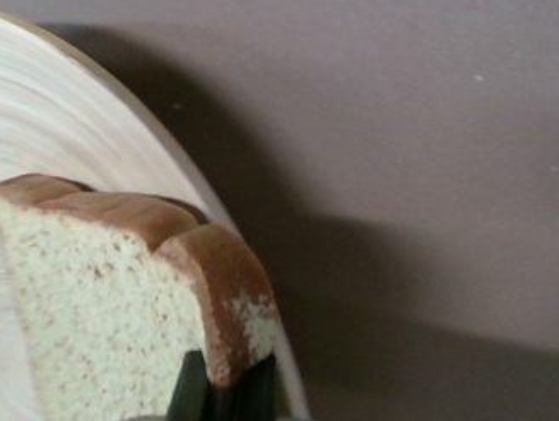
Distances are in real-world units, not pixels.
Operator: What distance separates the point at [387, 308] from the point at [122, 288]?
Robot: 3.1 in.
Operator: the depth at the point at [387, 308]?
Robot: 7.9 in.
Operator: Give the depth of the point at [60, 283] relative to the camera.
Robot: 8.0 in.
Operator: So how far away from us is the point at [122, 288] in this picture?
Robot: 7.0 in.
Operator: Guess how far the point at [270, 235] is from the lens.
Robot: 8.5 in.
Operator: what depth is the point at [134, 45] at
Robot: 8.9 in.
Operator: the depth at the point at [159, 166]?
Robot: 7.3 in.
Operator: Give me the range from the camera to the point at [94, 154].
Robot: 8.2 in.
